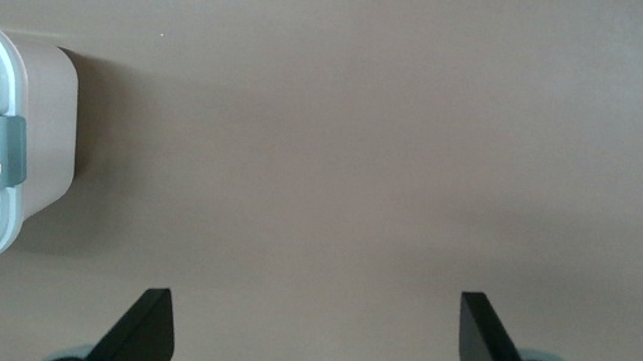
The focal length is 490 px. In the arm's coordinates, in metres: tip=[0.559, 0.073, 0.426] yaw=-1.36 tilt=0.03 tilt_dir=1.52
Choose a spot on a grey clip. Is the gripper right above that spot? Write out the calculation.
Grey clip: at (0, 152)
Spot straight below the gripper: (352, 137)
Error right in the image ≈ -0.317 m
Error up in the image ≈ 0.010 m, ignoring height (the point only appears below the landing spot because of the viewpoint)
Image right, in the arm's axes = (cos(yaw), sin(yaw)) = (cos(-1.36), sin(-1.36)) = (0.209, -0.978)
Image up, in the arm's axes = (-sin(yaw), cos(yaw)) = (0.978, 0.209)
Move = error right * image right + error up * image up = -0.317 * (0.209, -0.978) + 0.010 * (0.978, 0.209) = (-0.056, 0.312) m
Target = tip + move = (0.559, 0.073) + (-0.056, 0.312) = (0.503, 0.385) m
Distance to move = sqrt((-0.056)^2 + 0.312^2) = 0.317 m
Lined up (within 0.02 m)? 0.317 >= 0.02, so no
